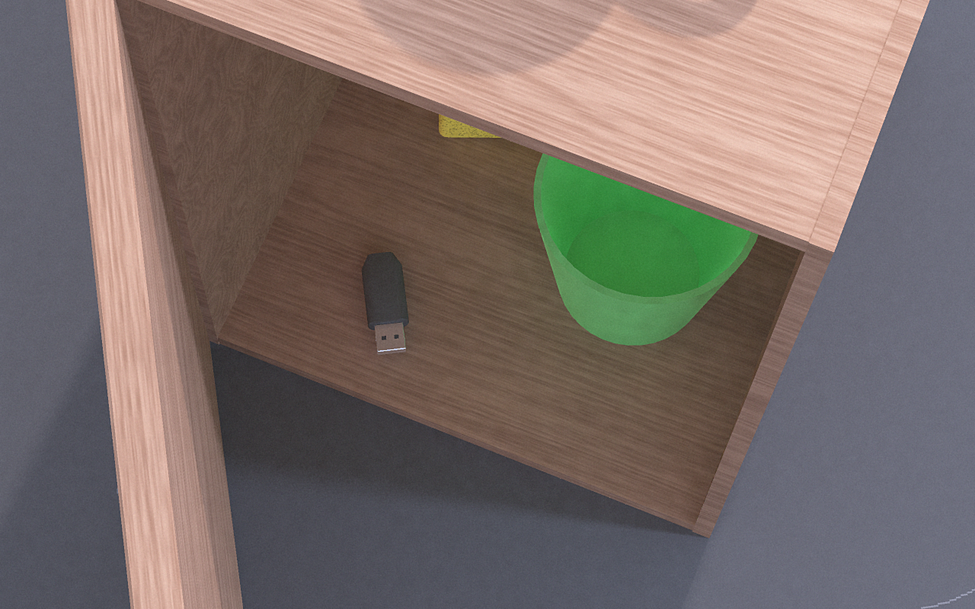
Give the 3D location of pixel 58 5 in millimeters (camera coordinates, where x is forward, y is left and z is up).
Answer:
(1007, 193, 135)

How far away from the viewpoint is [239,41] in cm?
80.5

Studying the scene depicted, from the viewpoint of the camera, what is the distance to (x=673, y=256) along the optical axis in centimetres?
95.7

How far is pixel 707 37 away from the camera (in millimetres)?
659

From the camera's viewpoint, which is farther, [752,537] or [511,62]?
[752,537]

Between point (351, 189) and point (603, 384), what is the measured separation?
139 mm

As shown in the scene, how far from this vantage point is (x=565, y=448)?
3.049 ft

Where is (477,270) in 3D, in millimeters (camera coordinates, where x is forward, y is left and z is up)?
(957, 4, 15)

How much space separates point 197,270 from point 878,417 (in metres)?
0.294

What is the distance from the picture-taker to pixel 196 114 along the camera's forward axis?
78.7 centimetres

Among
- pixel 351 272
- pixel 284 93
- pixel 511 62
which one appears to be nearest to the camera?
pixel 511 62

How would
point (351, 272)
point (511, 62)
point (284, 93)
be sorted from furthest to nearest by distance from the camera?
point (351, 272) → point (284, 93) → point (511, 62)

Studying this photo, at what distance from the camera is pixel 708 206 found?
0.642m

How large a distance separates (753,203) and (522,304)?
319mm

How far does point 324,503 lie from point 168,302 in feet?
0.756

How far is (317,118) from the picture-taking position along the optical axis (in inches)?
38.21

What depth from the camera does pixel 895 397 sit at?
94.8 centimetres

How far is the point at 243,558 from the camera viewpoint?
917 mm

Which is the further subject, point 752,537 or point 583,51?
point 752,537

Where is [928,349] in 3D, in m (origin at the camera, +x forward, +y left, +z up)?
(0.957, -0.189, -0.019)

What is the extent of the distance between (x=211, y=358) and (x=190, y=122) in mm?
180

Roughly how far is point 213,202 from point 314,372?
4.45 inches

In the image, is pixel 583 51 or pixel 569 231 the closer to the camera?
pixel 583 51
